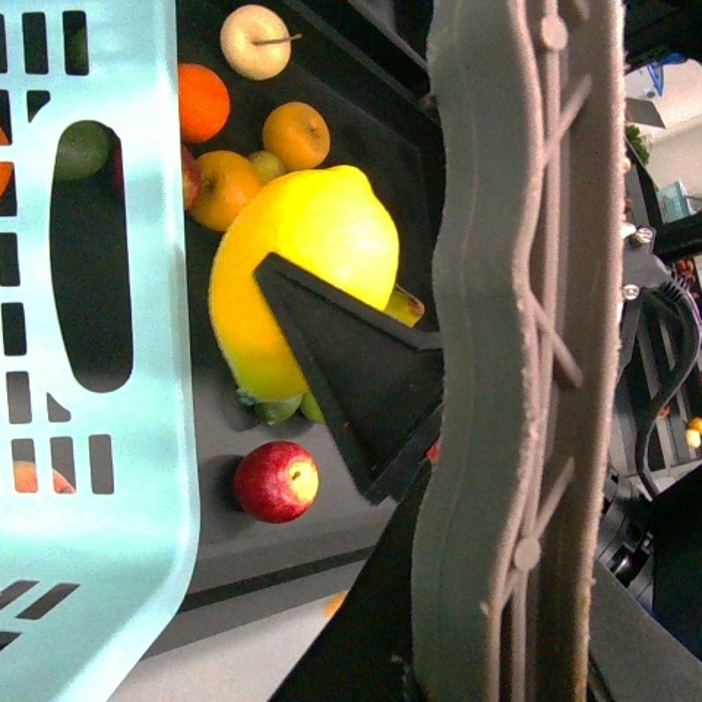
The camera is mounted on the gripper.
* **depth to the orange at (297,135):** 694 mm
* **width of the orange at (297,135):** 80 mm
